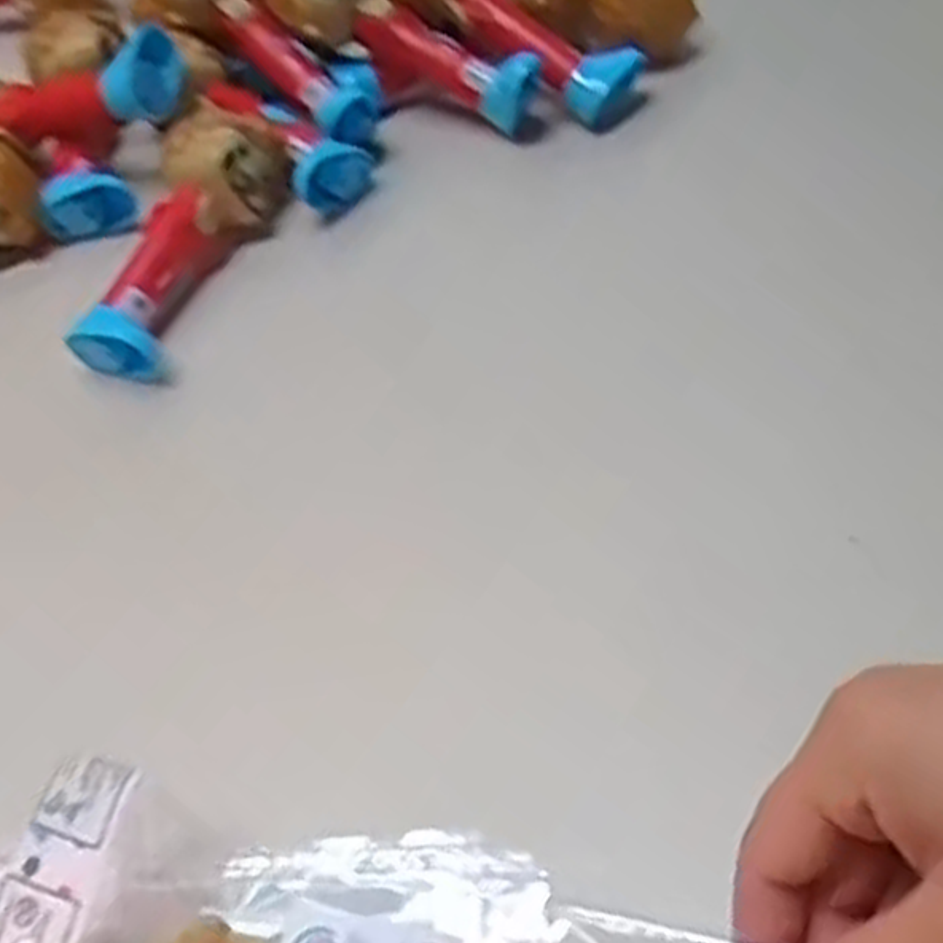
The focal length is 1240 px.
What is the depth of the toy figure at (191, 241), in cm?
48.1
